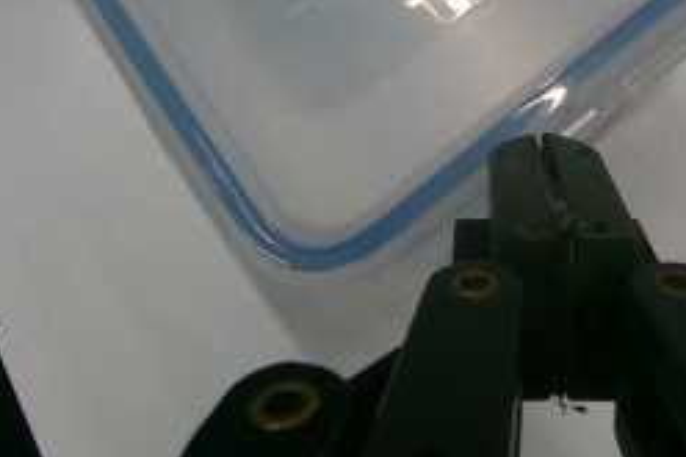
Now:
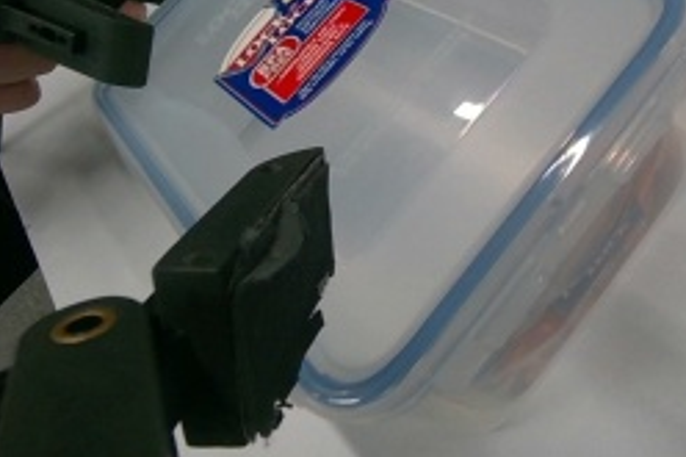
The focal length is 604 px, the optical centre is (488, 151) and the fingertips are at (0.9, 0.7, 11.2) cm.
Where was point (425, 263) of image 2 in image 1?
[401, 144]
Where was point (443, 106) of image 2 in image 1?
out of view
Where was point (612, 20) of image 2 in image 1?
out of view
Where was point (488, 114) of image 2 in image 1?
[493, 0]
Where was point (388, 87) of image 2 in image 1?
out of view
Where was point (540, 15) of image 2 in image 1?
out of view
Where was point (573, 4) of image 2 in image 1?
out of view
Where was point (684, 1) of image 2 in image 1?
out of view
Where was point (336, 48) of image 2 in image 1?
out of view
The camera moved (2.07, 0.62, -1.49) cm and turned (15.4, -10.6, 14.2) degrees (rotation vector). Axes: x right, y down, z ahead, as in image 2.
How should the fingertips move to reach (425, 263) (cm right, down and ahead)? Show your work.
Match in image 1: (401, 144)
Lens distortion: small
With the camera's turn undone = (401, 144) rotated by (-15.4, 10.6, -14.2) degrees = (533, 316)
Disparity in x = 533 - 425 = 108 px
Pixels from centre = 533 - 488 = 45 px
Depth = (focal length * move right - pixels from centre * move ahead) / disparity = (604 * 2.07 - 45 * (-1.49)) / 108 = (1250.28 - (-67.05)) / 108 = 1317.33 / 108 = 12.2 cm
Right of the camera = (x - centre x) * depth / focal length = (425 - 488) * 12.2 / 604 = -1.3 cm
Down from the camera = (y - centre y) * depth / focal length = (263 - 151) * 12.2 / 604 = 2.3 cm
Offset = (right, down, depth) - fingertips = (-1.3, 2.3, 12.2) - (0.9, 0.7, 11.2) = (-2.2, 1.6, 1.0) cm
Between the fingers? no
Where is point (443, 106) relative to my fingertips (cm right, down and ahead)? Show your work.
Match in image 1: out of view, so can't triangulate
Depth ~ 13.8 cm
Right of the camera = (x - centre x) * depth / focal length = (443 - 488) * 13.8 / 604 = -1.0 cm
Down from the camera = (y - centre y) * depth / focal length = (106 - 151) * 13.8 / 604 = -1.0 cm
Offset = (right, down, depth) - fingertips = (-1.0, -1.0, 13.8) - (0.9, 0.7, 11.2) = (-1.9, -1.7, 2.6) cm
Between the fingers? no
